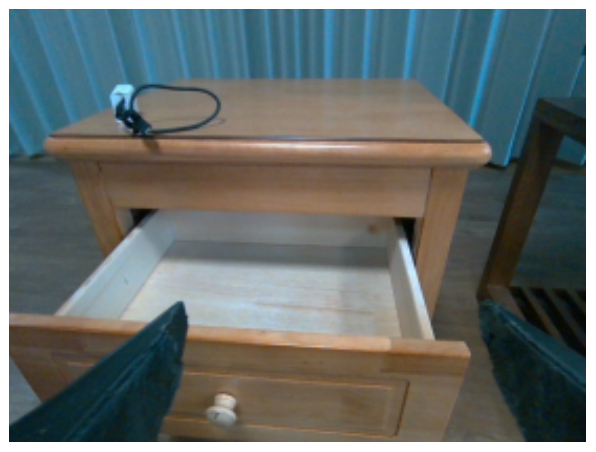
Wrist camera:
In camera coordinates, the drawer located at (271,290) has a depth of 46.0cm.
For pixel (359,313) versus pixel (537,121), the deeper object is pixel (537,121).
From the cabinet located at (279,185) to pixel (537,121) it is 55.4cm.
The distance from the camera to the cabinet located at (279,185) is 40.1cm.
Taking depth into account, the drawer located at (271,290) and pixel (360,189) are 17.2cm apart.
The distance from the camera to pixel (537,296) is 84.6cm.
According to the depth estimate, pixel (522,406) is 8.2cm from the camera.
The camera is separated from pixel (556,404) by 7.2cm.
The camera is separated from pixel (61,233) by 122.3cm.
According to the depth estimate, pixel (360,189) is 39.5cm from the camera.
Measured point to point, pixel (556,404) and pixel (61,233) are 144.0cm apart.
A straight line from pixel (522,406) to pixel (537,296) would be 93.2cm long.
